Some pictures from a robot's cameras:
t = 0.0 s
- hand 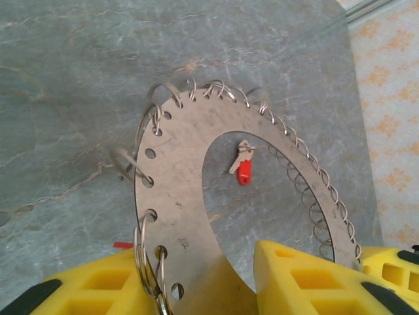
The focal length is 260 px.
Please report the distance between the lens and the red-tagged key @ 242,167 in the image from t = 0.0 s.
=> 0.316 metres
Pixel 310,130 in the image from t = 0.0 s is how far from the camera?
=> 0.454 metres
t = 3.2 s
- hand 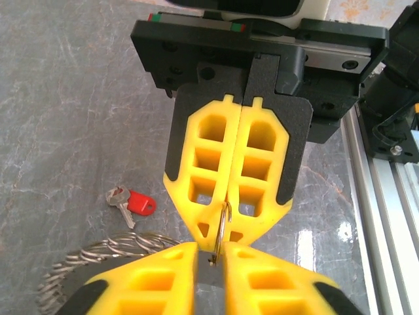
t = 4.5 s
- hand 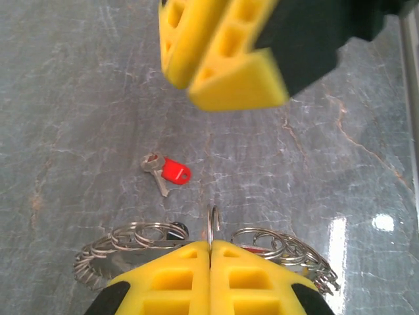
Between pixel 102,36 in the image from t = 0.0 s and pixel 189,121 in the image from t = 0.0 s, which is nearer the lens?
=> Pixel 189,121 in the image from t = 0.0 s
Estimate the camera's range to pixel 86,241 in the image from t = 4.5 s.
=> 0.232 metres
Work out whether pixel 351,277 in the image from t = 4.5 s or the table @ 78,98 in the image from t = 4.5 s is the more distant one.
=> The table @ 78,98 in the image from t = 4.5 s
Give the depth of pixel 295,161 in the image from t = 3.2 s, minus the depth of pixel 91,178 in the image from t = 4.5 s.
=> -0.171 metres
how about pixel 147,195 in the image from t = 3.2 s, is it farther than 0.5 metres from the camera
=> No
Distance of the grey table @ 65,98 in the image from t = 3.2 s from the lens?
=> 0.376 metres
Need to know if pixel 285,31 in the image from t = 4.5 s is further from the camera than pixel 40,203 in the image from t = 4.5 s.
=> No
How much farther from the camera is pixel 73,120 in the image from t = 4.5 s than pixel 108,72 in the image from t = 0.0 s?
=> 0.082 metres
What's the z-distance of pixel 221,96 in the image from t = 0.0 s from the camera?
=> 0.129 metres
